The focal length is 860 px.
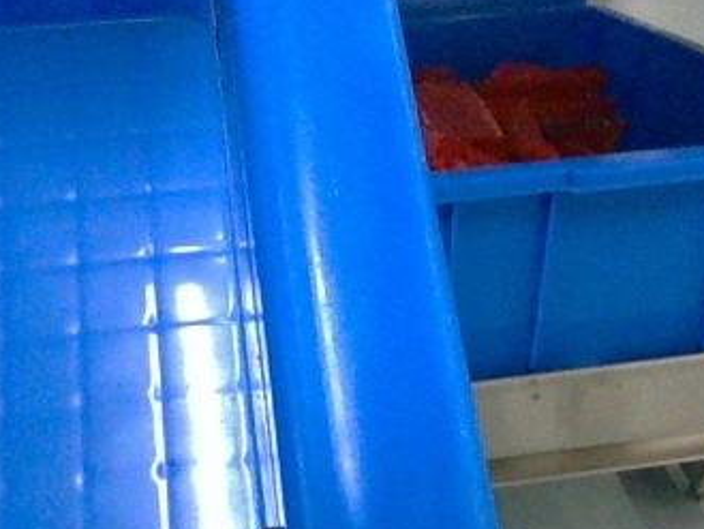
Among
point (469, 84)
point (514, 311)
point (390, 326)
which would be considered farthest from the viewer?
point (469, 84)

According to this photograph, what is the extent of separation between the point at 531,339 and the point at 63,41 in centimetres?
42.3

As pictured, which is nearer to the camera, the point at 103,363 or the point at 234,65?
the point at 234,65

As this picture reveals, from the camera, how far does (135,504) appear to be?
0.22 metres

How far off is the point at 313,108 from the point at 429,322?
0.03m

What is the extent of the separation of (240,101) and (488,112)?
807 mm

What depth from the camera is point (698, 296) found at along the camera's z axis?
0.62m

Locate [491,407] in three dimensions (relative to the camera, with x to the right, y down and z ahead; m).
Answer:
(0.100, 0.105, 0.624)

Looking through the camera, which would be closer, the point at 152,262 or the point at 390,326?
the point at 390,326

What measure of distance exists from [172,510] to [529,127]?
2.356 ft

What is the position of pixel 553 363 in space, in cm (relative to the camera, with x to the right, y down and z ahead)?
(14.6, 7.3, 63.4)

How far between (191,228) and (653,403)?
1.636ft

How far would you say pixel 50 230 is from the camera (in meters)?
0.25

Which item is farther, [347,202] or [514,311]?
[514,311]

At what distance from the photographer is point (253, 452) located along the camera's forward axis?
22.9cm

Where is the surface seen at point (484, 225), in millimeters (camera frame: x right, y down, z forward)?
(86, -24, 572)

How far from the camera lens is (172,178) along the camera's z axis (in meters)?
0.26

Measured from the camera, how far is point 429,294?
79 millimetres

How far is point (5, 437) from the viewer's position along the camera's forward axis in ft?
0.73

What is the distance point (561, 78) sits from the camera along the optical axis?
0.94 meters

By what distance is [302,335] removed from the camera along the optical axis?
77 mm

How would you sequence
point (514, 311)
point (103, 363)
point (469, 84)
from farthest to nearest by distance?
point (469, 84) → point (514, 311) → point (103, 363)

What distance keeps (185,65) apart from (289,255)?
0.21 metres
